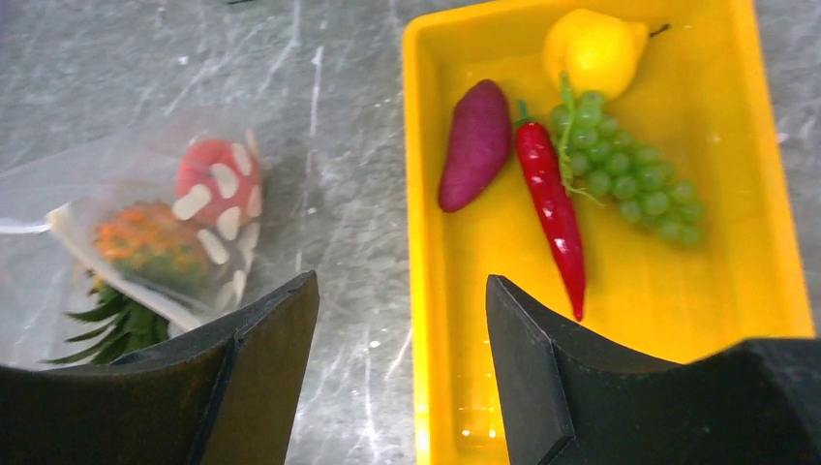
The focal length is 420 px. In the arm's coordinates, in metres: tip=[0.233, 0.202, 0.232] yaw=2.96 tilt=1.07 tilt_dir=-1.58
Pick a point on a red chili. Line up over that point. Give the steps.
Red chili: at (534, 145)
Going straight down, the gripper lands at: (490, 296)
Gap right in the picture ≈ 0.042 m
Gap up in the picture ≈ 0.118 m
Picture right, in the arm's axes = (cos(yaw), sin(yaw)) = (cos(2.96), sin(2.96)) = (-0.984, 0.181)
Picture up, in the arm's axes = (-sin(yaw), cos(yaw)) = (-0.181, -0.984)
Move = gap right × picture right + gap up × picture up = 0.042 × (-0.984, 0.181) + 0.118 × (-0.181, -0.984) = (-0.063, -0.109) m
New position = tip + move = (0.233, 0.202) + (-0.063, -0.109) = (0.170, 0.093) m
Distance to move = √((-0.063)² + (-0.109)²) = 0.126 m
Already lined up (within 0.02 m)? 0.126 ≥ 0.02, so no
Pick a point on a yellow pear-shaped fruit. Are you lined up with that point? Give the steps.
Yellow pear-shaped fruit: at (593, 43)
Going straight down, the gripper lands at: (490, 296)
Gap right in the picture ≈ 0.088 m
Gap up in the picture ≈ 0.177 m
Picture right, in the arm's axes = (cos(yaw), sin(yaw)) = (cos(2.96), sin(2.96)) = (-0.984, 0.181)
Picture up, in the arm's axes = (-sin(yaw), cos(yaw)) = (-0.181, -0.984)
Move = gap right × picture right + gap up × picture up = 0.088 × (-0.984, 0.181) + 0.177 × (-0.181, -0.984) = (-0.119, -0.158) m
New position = tip + move = (0.233, 0.202) + (-0.119, -0.158) = (0.114, 0.044) m
Distance to move = √((-0.119)² + (-0.158)²) = 0.198 m
Lined up (within 0.02 m)? 0.198 ≥ 0.02, so no
